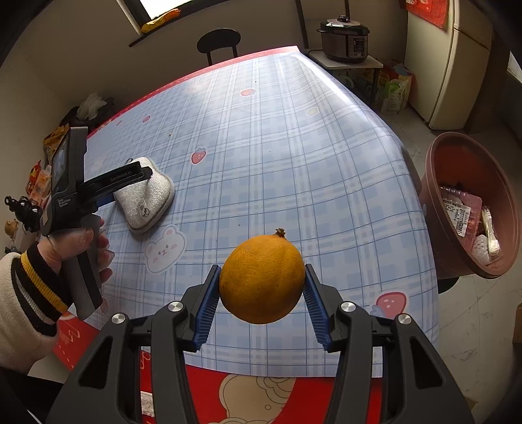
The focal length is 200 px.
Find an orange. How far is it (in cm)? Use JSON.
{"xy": [261, 279], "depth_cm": 9.4}
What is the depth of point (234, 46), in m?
0.700
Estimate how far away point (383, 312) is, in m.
0.124
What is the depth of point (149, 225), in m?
0.243
